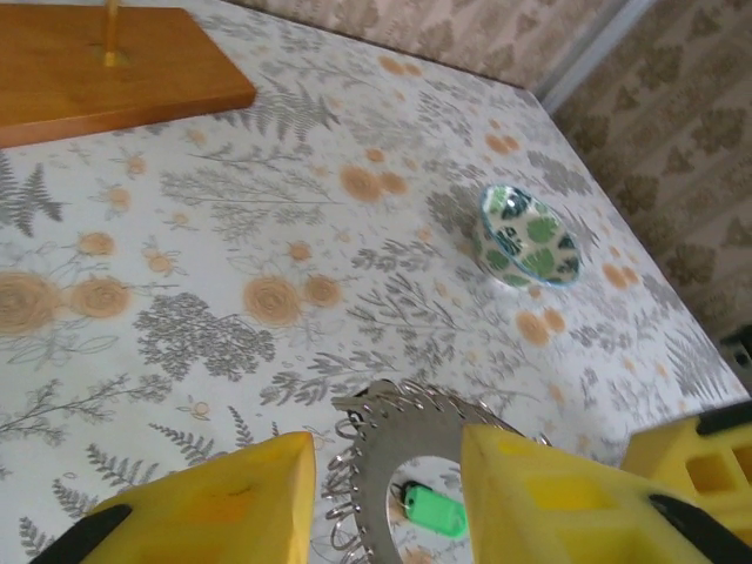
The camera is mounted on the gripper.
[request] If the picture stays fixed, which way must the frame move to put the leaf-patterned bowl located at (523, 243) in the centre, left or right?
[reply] right
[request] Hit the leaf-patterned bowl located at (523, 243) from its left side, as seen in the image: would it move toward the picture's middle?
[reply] no
